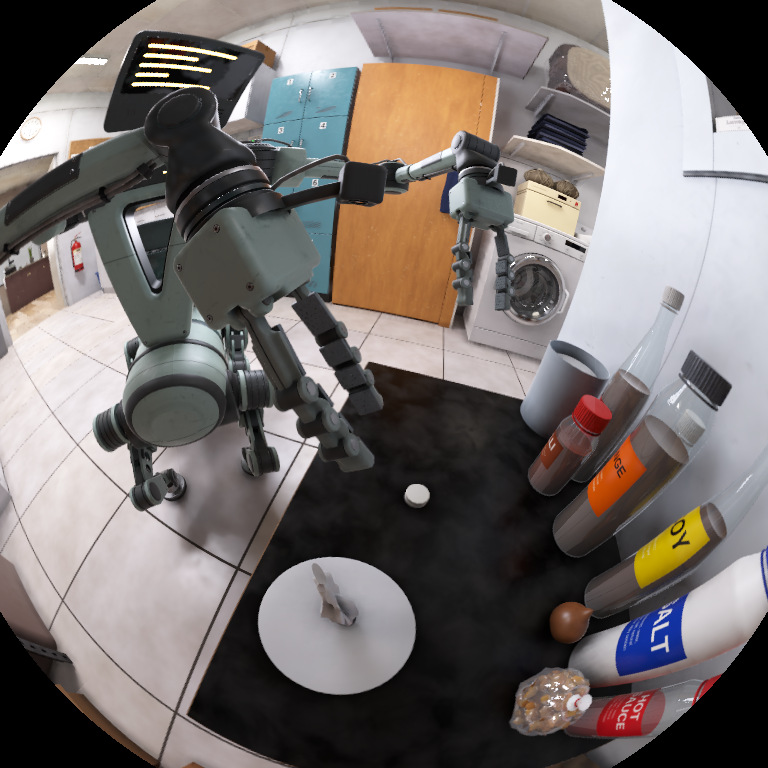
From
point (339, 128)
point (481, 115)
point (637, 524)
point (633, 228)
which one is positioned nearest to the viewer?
point (637, 524)

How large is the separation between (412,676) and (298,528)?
186mm

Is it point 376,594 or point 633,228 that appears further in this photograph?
point 633,228

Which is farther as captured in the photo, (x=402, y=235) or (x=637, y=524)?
(x=402, y=235)

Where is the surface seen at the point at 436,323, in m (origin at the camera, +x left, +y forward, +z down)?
(-0.363, 1.805, -0.419)

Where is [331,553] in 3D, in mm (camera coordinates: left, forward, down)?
(52, 225, 167)

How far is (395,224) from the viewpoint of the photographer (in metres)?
1.47

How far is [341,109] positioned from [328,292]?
4.376 feet

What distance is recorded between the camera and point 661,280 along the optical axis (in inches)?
9.70

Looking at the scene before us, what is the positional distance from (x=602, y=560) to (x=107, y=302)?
3.74 m

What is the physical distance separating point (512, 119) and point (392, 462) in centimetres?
232.4

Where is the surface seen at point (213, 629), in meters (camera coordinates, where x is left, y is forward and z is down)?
(0.365, 0.317, 0.526)

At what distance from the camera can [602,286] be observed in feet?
1.40

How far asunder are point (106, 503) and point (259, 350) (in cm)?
91.3

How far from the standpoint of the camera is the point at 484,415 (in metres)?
0.44

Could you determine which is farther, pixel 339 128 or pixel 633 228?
pixel 339 128

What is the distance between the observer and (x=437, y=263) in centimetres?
156.1

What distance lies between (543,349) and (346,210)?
1563mm

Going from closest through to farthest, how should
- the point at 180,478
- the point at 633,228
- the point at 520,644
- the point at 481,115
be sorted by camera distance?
the point at 520,644 < the point at 633,228 < the point at 180,478 < the point at 481,115

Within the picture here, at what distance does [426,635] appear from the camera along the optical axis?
164mm

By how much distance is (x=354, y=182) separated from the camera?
0.11 meters

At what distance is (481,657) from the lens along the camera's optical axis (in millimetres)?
141

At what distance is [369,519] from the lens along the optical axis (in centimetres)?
26.3
